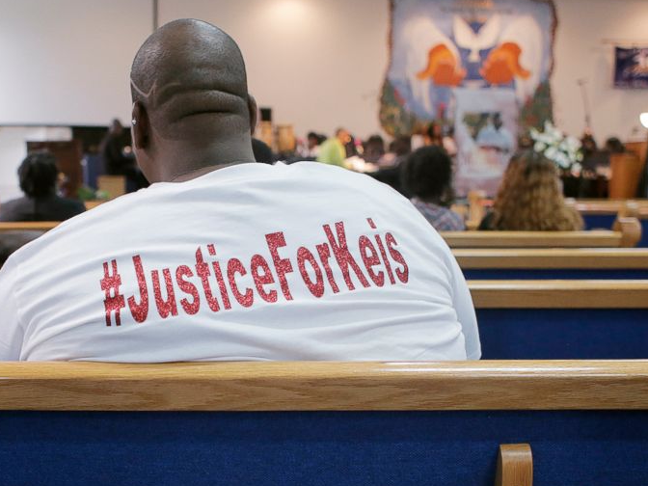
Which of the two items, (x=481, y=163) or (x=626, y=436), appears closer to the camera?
(x=626, y=436)

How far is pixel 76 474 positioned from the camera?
0.81 meters

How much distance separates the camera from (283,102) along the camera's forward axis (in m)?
12.3

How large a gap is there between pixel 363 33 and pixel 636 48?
4.34 metres

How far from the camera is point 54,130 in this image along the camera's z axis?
37.0 ft

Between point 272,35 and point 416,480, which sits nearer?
point 416,480

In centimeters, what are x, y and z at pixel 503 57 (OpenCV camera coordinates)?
(278, -287, 1275)

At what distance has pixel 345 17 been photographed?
12427mm

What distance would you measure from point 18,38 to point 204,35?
1073 centimetres

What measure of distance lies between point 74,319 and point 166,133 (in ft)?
1.23

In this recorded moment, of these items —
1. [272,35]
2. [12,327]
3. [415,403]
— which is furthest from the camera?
[272,35]

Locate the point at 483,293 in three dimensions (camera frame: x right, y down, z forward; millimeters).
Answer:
(301, 96, 1547)

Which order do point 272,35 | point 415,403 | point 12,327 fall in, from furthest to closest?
1. point 272,35
2. point 12,327
3. point 415,403

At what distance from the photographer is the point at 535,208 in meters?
3.19

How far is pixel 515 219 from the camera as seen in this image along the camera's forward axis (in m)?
3.24

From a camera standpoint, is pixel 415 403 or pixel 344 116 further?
pixel 344 116

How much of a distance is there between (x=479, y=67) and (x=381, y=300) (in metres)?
12.3

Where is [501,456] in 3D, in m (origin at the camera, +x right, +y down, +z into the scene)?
(0.17, 0.21, 0.80)

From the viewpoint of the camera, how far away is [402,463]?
82 cm

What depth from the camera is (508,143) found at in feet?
42.1

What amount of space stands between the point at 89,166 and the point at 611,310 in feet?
31.4

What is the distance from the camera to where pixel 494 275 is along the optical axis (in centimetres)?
219

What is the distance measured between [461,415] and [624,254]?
147cm
